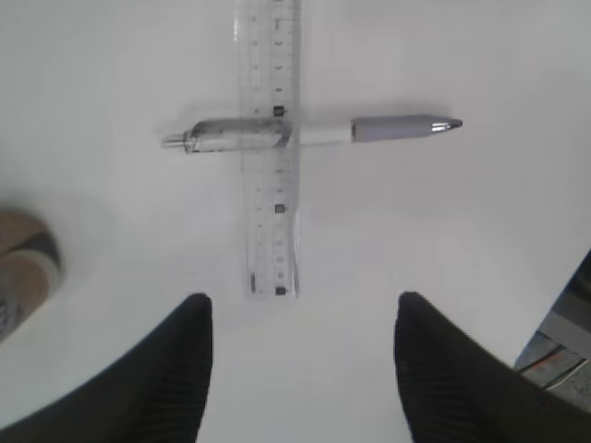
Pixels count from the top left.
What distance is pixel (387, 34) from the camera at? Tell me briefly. The camera sees pixel (387, 34) at a depth of 21.9 centimeters.
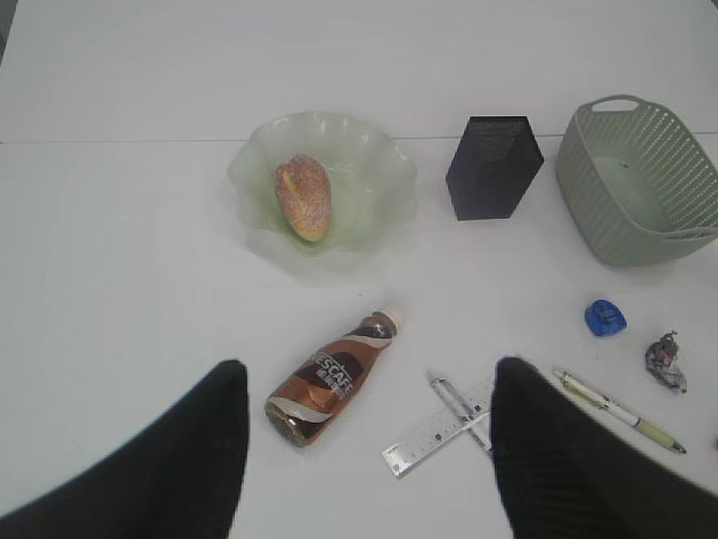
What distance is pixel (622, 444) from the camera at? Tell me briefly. The camera sees pixel (622, 444) at a depth of 8.6 centimeters.
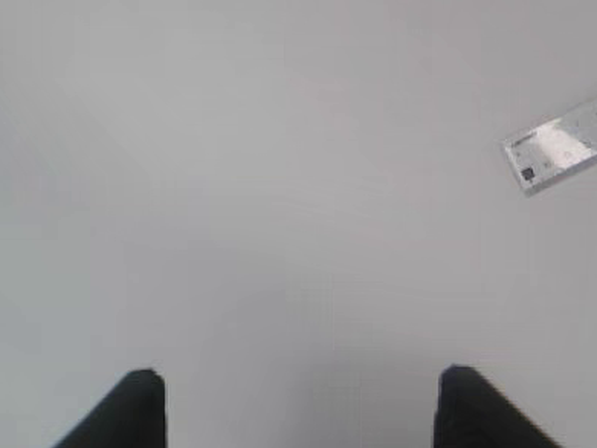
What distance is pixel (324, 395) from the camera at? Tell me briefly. The camera sees pixel (324, 395) at a depth of 35.9 centimeters.
